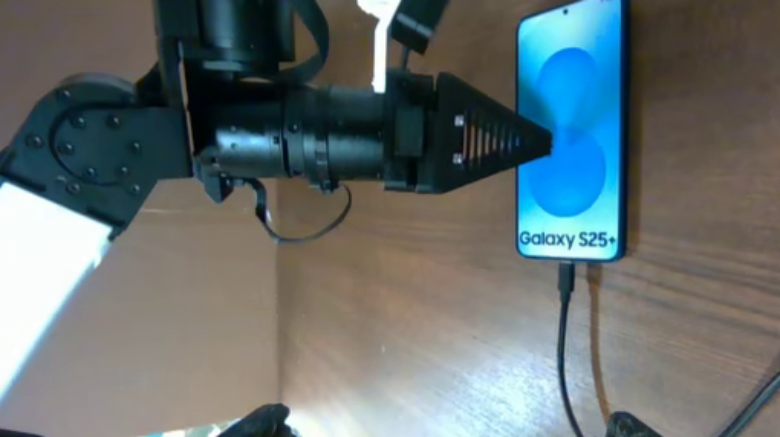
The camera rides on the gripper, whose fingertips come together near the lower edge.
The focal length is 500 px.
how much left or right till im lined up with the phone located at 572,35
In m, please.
Roughly 0.075m right for the phone located at 572,35.

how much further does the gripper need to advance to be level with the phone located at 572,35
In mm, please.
Close to 263mm.

